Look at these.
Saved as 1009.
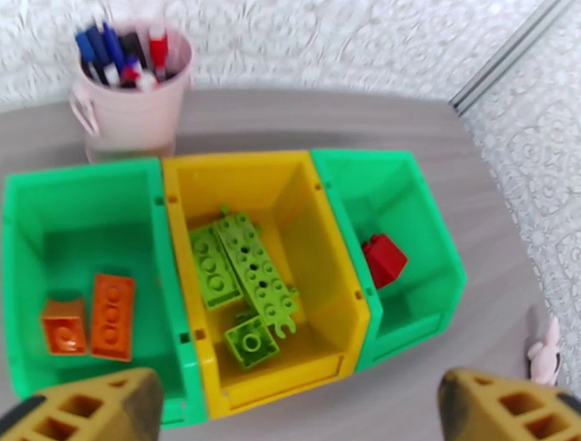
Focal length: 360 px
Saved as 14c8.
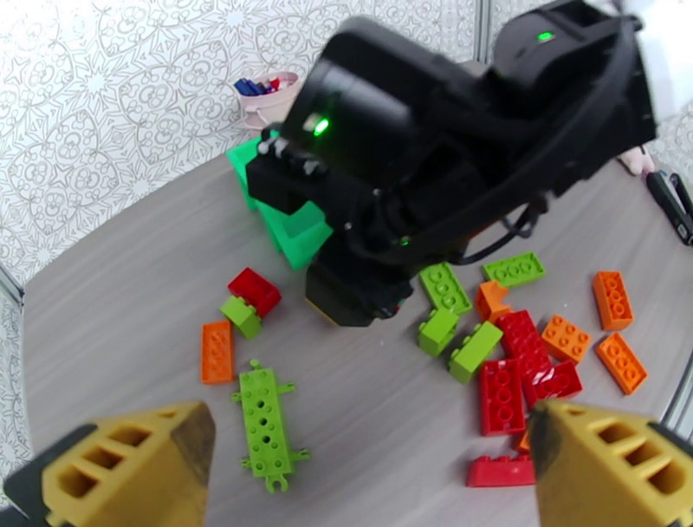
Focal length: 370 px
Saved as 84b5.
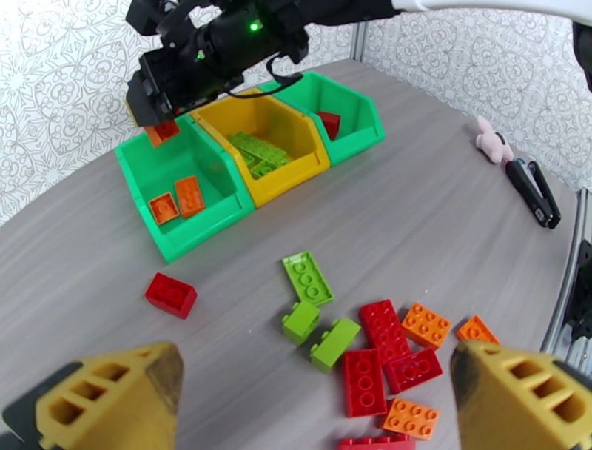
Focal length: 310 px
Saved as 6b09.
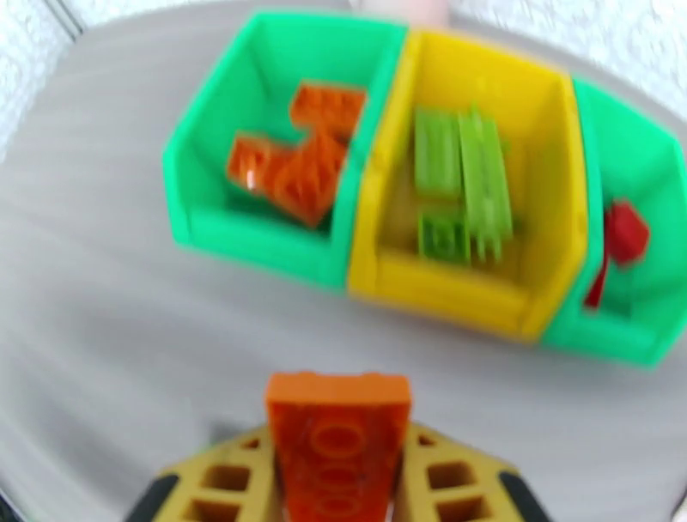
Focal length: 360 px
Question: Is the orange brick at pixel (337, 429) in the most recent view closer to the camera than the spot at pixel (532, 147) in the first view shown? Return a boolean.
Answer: true

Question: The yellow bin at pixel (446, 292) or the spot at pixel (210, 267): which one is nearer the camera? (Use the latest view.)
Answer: the yellow bin at pixel (446, 292)

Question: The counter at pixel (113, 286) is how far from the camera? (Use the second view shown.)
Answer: 0.395 meters

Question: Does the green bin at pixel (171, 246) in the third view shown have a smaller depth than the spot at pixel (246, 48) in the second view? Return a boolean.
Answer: true

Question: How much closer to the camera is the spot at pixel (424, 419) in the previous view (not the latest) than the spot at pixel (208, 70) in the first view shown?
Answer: 0.181 meters

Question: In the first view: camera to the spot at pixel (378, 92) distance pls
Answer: 0.546 meters

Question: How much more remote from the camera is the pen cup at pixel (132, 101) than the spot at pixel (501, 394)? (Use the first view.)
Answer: 0.145 meters

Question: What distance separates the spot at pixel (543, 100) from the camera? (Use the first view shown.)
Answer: 0.477 meters

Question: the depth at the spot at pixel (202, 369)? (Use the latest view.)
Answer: 0.231 meters

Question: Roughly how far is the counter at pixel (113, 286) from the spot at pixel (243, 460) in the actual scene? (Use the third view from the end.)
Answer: 0.304 meters

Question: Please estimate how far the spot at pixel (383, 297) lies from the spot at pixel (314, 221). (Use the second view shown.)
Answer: 0.227 meters

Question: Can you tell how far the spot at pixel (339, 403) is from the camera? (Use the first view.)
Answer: 0.282 meters

